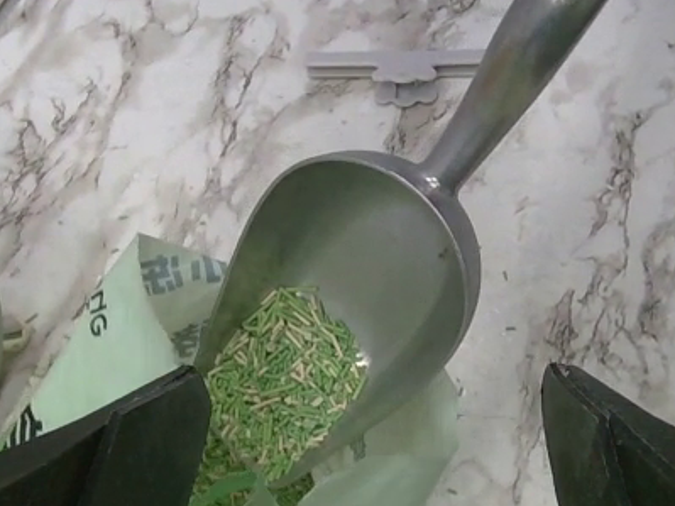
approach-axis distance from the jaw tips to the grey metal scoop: 6.5 cm
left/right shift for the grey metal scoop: left 0.3 cm
